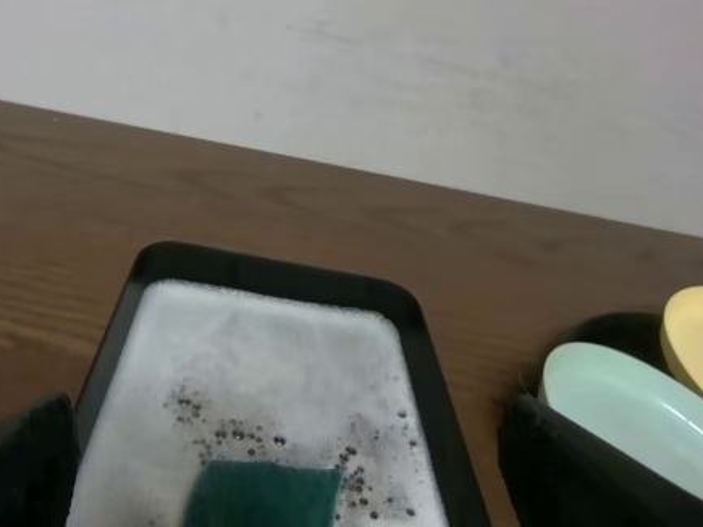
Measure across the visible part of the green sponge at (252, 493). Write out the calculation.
Physical size ≈ 6.4 cm
Endpoints: (193, 493), (336, 493)
Size in the image = 336 − 193 = 143 px
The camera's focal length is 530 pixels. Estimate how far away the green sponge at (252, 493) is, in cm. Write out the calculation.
Distance from the camera = focal length × physical size / size in the image = 530 × 6.4 / 143 = 23.7 cm
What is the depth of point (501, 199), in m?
0.65
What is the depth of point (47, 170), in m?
0.46
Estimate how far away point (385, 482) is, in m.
0.27
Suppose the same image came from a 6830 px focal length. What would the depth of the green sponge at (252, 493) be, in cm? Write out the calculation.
Distance from the camera = focal length × physical size / size in the image = 6830 × 6.4 / 143 = 305.7 cm
